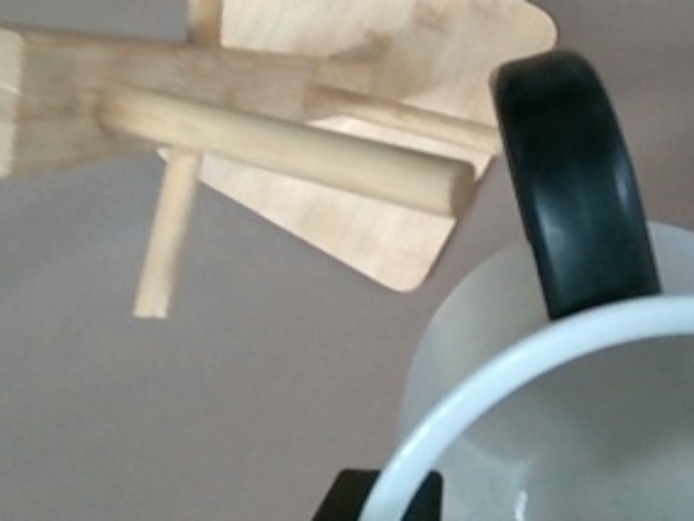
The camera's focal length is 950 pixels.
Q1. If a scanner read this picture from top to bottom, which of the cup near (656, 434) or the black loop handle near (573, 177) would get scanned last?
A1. The cup.

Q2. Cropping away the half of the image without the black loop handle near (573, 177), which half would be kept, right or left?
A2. Right.

